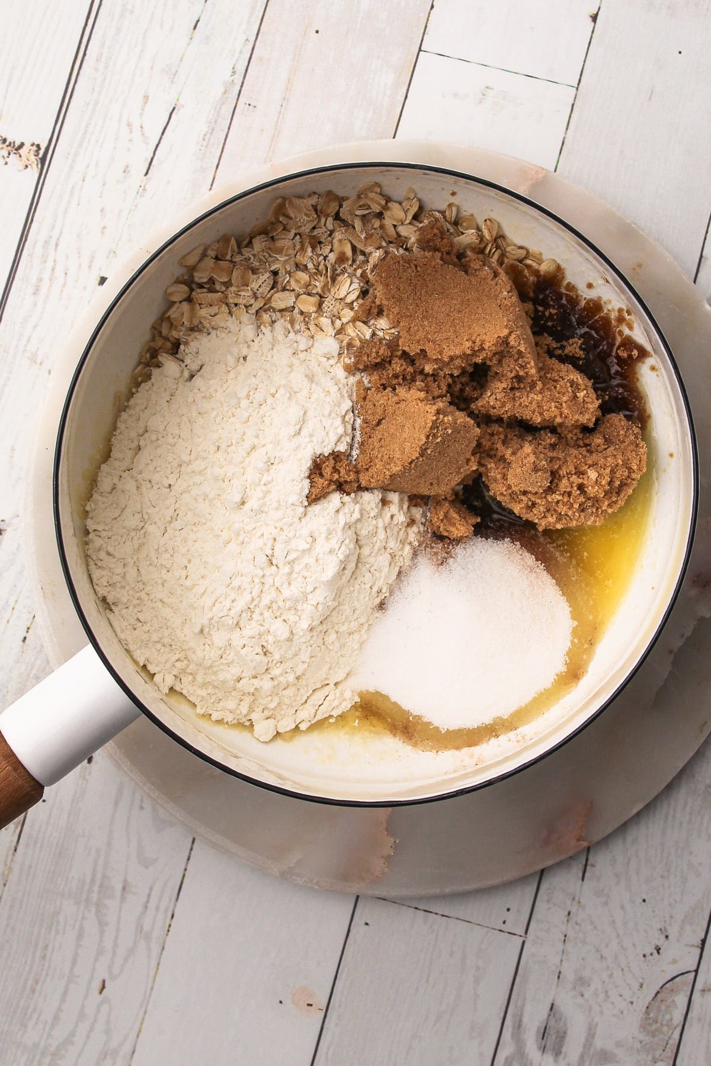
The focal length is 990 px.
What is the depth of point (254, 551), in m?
0.322
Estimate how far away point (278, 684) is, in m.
0.332
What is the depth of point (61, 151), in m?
0.365
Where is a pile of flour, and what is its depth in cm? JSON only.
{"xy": [243, 531], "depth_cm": 32.4}
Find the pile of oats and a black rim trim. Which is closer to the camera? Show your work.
Pile of oats: pixel (313, 267), depth ≈ 33.8 cm
Black rim trim: pixel (441, 794), depth ≈ 30.5 cm
Depths: 30.5 < 33.8
Closer: black rim trim
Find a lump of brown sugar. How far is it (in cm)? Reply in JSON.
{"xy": [564, 470], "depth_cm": 33.0}
